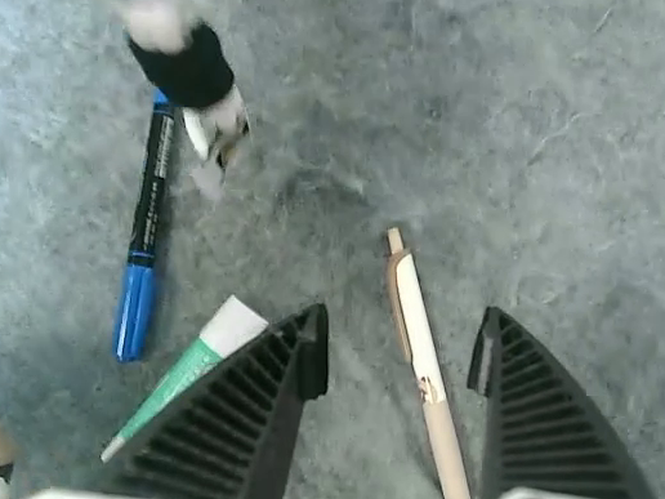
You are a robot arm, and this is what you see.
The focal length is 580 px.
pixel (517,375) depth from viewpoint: 4 inches.
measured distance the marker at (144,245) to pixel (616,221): 8 inches.
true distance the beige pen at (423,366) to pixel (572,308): 3 inches.
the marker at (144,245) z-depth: 10 inches.
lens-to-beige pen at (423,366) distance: 10 inches.
